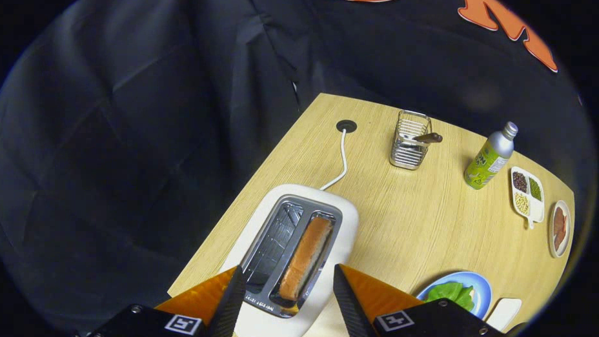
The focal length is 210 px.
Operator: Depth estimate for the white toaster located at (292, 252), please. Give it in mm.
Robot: 212 mm
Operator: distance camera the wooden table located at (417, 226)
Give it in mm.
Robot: 347 mm
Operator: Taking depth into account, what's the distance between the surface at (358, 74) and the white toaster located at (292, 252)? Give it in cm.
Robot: 76.4 cm
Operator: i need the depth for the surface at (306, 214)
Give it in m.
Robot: 0.243 m
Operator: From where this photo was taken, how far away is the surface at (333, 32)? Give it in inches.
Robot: 23.8 in
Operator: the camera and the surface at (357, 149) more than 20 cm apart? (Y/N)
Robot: Y
